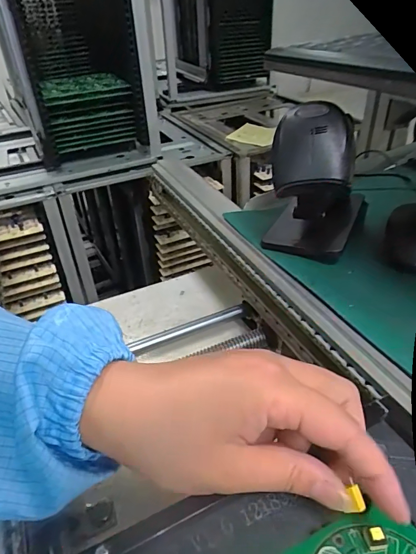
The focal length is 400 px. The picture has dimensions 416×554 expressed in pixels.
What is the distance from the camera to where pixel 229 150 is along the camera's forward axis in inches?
30.32

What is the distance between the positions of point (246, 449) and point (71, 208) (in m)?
0.587

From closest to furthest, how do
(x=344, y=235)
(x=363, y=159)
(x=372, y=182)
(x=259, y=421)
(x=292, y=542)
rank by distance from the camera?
(x=259, y=421) → (x=292, y=542) → (x=344, y=235) → (x=372, y=182) → (x=363, y=159)

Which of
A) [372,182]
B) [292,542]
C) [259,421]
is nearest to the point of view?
[259,421]

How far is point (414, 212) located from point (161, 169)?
35.8cm

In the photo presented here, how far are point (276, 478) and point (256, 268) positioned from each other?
23.3cm

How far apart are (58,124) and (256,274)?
1.569 ft

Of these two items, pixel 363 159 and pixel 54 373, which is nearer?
pixel 54 373

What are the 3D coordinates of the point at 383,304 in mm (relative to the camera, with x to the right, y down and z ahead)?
(155, 24, 358)

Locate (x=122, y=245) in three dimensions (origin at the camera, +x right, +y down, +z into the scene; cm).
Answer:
(-31.8, -11.6, 150.5)

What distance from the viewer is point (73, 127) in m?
0.685

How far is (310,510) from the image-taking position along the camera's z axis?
21.9 cm

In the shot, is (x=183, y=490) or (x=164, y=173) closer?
(x=183, y=490)

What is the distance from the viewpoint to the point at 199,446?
184mm

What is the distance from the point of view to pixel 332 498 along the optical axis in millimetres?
191

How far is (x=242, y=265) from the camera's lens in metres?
0.419

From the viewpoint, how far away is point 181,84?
1275mm

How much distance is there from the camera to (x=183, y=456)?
0.609 feet

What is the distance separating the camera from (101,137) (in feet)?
2.341

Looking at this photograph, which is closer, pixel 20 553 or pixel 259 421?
pixel 259 421

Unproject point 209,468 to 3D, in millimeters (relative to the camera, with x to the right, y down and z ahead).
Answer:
(1, 86, 182)

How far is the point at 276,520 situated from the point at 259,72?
3.799 feet

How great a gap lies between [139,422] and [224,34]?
44.23 inches
